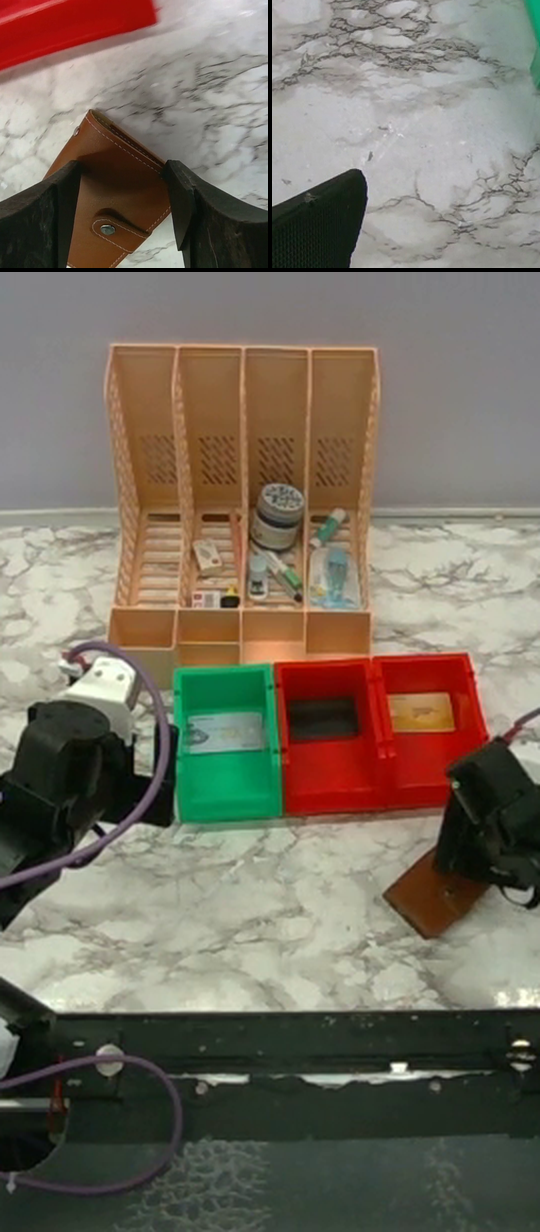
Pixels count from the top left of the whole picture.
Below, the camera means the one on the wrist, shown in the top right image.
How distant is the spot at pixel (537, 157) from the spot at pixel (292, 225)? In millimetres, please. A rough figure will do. 212 millimeters
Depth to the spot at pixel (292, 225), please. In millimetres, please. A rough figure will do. 110 millimeters
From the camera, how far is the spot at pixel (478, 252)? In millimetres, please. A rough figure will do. 295 millimeters
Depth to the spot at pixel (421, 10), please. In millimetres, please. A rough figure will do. 315 millimeters
